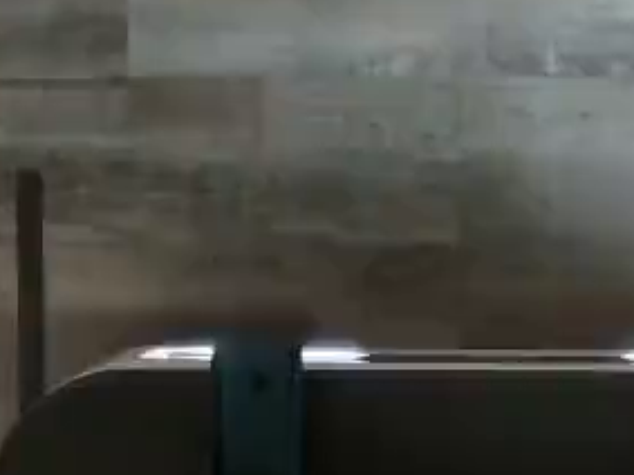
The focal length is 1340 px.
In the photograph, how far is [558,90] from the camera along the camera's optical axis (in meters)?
0.98

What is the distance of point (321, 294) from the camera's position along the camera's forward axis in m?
1.00

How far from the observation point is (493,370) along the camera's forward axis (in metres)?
0.66

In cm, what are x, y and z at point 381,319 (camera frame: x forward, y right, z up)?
(99.9, 4.8, -6.0)

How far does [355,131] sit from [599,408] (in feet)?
1.29

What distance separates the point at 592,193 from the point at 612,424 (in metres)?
0.35

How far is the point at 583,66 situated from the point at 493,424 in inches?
15.83

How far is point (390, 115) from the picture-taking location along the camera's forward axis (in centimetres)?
99.3

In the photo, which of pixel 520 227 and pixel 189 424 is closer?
pixel 189 424

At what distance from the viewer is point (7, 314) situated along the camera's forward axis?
102.3 cm

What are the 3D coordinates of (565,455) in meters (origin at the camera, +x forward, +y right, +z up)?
(0.656, 0.121, -0.106)

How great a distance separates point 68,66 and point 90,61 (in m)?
0.02

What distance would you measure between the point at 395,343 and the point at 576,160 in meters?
0.19

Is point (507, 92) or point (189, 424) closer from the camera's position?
point (189, 424)

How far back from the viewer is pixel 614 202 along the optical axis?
0.98 meters

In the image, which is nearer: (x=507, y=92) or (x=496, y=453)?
(x=496, y=453)

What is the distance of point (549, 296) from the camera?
98.8 centimetres

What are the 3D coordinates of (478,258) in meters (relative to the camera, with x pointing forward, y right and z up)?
(0.991, 0.119, -0.016)

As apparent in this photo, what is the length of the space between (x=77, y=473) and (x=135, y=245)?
354 mm

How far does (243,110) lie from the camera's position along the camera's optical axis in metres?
1.00

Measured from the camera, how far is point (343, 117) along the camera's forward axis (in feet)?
3.27
